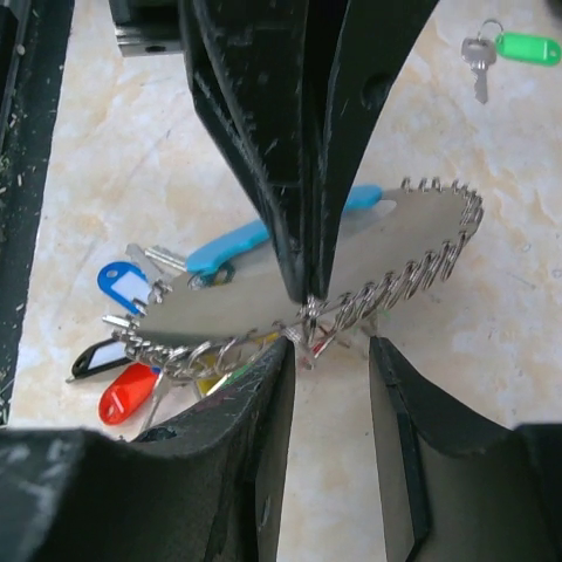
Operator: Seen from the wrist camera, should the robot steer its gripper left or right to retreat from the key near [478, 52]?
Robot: left
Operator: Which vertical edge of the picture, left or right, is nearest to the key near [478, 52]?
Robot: right
